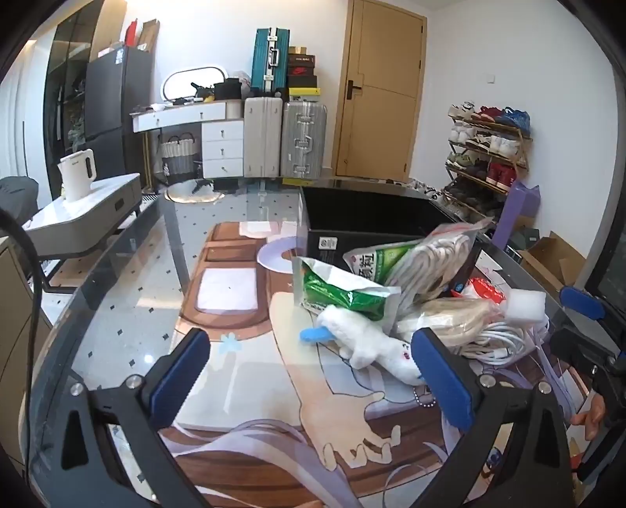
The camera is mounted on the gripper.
what is distance of the surface at (421, 381) to the camera
I need it in cm. Leave out the unit.
13.4
What's the z-distance of the surface at (362, 132) from the camera (cm)? Leave out the unit.
221.1
How far from the camera would you say the surface at (299, 279) is (cm)? Leave out the unit.
17.4
I'd like the distance from the camera to the surface at (373, 409). I need it in cm. Leave out the unit.
13.2
dist the surface at (462, 293) to the surface at (421, 381) (cm)? Leave out the unit.
12.8
Does the surface at (283, 244) fall at a range of less than 20 cm from the camera? Reply YES or NO.
NO
